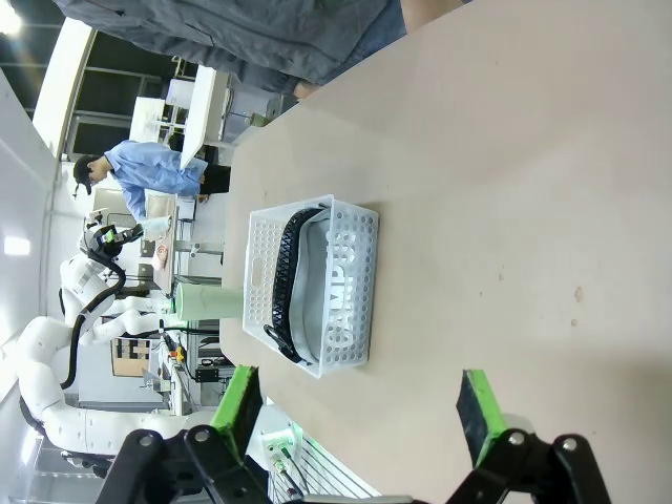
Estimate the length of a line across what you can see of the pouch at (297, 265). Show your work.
Real span ≈ 17.8 cm
Endpoints: (290, 359), (302, 210)
Span in pixels = √((302 − 290)² + (359 − 210)²) = 149 px
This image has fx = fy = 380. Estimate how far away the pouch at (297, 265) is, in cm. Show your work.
Depth = focal length × real span ÷ span in pixels = 380 × 17.8 ÷ 149 = 45.4 cm
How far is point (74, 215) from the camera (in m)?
4.221
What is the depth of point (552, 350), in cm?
26.3
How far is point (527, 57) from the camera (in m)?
0.288
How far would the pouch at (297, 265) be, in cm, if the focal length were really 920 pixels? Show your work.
Depth = focal length × real span ÷ span in pixels = 920 × 17.8 ÷ 149 = 109.9 cm
